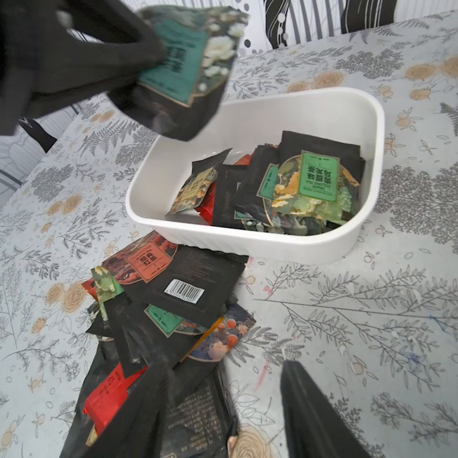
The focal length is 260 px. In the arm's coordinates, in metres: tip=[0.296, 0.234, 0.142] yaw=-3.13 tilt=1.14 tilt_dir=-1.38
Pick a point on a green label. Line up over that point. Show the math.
Green label: at (318, 175)
Going straight down, the gripper lands at: (287, 407)
Error right in the image ≈ 0.059 m
Error up in the image ≈ 0.169 m
Image right, in the arm's axes = (cos(yaw), sin(yaw)) = (cos(-3.13), sin(-3.13)) = (-1.000, -0.012)
Image up, in the arm's axes = (-sin(yaw), cos(yaw)) = (0.012, -1.000)
Move = error right · image right + error up · image up = 0.059 · (-1.000, -0.012) + 0.169 · (0.012, -1.000) = (-0.057, -0.170) m
Target = tip + move = (0.296, 0.234) + (-0.057, -0.170) = (0.239, 0.064) m
Length of the move = √((-0.057)² + (-0.170)²) = 0.179 m
Lined up to begin with (within 0.02 m)? 0.179 ≥ 0.02, so no
